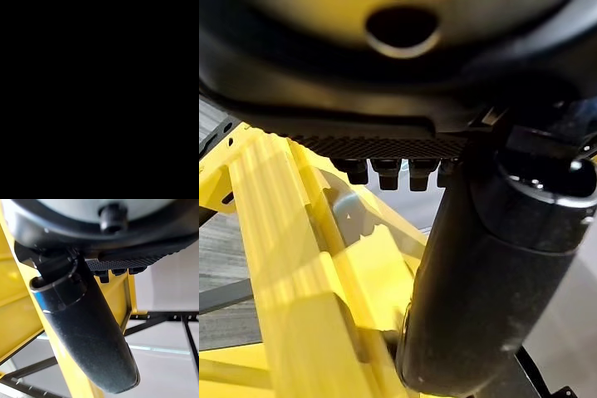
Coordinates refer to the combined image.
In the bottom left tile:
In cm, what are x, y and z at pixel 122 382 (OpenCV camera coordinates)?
(1.5, 5.3, 7.7)

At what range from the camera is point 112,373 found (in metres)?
0.07

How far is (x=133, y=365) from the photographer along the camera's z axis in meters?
0.08

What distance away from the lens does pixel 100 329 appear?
61 millimetres

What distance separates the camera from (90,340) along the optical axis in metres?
0.06

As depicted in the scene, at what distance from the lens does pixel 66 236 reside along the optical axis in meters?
0.05

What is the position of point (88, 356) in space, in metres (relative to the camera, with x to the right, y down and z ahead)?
(-0.006, 0.031, 0.065)

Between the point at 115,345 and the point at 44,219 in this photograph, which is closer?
the point at 44,219

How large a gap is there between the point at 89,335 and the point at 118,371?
31 mm

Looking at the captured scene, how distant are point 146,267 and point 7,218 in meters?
0.08

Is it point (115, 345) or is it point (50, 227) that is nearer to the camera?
point (50, 227)

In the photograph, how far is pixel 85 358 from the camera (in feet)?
0.22

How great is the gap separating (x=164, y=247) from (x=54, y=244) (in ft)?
0.15

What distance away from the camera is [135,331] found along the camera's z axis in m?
0.51

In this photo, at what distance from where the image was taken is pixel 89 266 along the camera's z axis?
0.293 ft

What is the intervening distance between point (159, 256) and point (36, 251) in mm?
59

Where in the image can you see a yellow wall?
(0, 302)

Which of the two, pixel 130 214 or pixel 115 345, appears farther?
pixel 115 345
